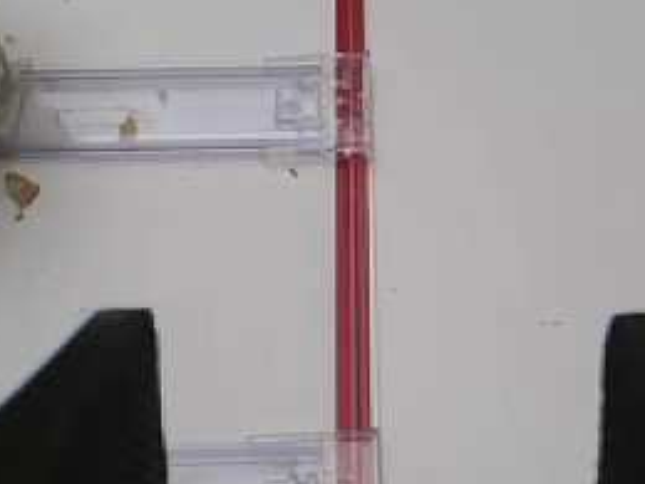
[request] Of pixel (641, 351) and pixel (102, 301), which lies nearer to the camera?
1: pixel (641, 351) 2: pixel (102, 301)
[reply] 1: pixel (641, 351)
[request] In this picture, how far from the camera is pixel (6, 460)?
1: 35.7 cm 2: 70.1 cm 3: 18.2 cm 4: 9.3 cm
[reply] 4: 9.3 cm
[request] What depth would a depth sensor at the camera report for pixel (266, 393)?
1: 35.8 cm 2: 67.1 cm 3: 19.1 cm 4: 125.6 cm
[reply] 1: 35.8 cm
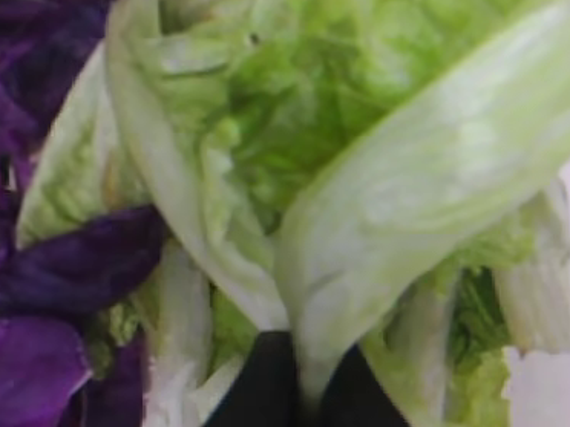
[request] Of the pale green lettuce at (428, 164) and pixel (80, 97), which lies nearer to the camera?
1: pixel (80, 97) 2: the pale green lettuce at (428, 164)
[reply] 2: the pale green lettuce at (428, 164)
[request] In this picture, how far from the camera is pixel (239, 66)?
1: 25.1 cm 2: 10.9 cm 3: 16.5 cm
[reply] 2: 10.9 cm
[request] What depth would a depth sensor at the camera report for pixel (72, 3)?
1: 3.4 cm 2: 8.3 cm 3: 5.3 cm 4: 12.9 cm
[reply] 4: 12.9 cm
